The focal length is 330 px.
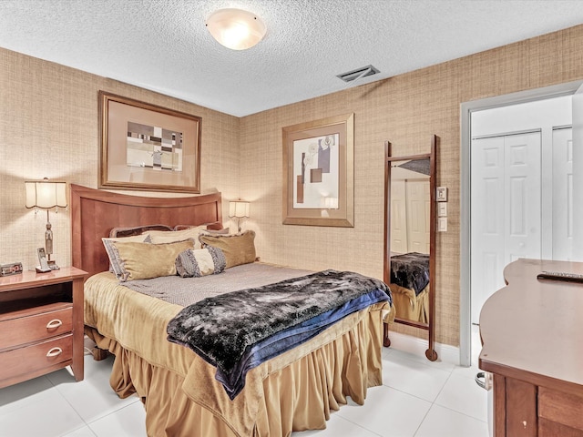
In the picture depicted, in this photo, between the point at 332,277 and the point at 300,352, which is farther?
the point at 332,277

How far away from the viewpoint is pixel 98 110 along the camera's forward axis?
3.07 meters

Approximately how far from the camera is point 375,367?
2.43 metres

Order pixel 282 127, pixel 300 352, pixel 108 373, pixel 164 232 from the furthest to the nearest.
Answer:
1. pixel 282 127
2. pixel 164 232
3. pixel 108 373
4. pixel 300 352

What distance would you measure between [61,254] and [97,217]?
42 centimetres

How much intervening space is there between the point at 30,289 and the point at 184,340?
1.89m

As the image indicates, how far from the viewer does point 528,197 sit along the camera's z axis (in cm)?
340

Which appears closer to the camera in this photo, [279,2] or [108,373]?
[279,2]

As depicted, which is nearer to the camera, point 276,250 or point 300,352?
point 300,352

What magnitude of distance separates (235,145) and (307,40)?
2.16m

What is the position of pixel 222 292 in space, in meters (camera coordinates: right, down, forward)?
(-0.47, 0.51, 2.27)

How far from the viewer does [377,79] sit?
315 centimetres

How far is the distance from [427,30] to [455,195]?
1.27m

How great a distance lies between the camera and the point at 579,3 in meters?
1.98

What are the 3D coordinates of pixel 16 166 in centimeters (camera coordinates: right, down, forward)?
(-217, -41, 262)

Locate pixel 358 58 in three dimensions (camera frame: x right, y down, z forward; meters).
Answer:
(0.55, -1.30, 2.70)

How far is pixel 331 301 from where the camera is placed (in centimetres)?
201

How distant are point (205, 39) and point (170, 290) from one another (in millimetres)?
1811

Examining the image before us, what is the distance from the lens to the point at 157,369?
1.93 meters

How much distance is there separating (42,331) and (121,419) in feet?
2.88

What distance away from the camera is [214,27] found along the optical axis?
6.78 feet

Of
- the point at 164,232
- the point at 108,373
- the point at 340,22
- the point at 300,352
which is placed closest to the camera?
the point at 300,352

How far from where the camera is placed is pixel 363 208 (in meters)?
3.32
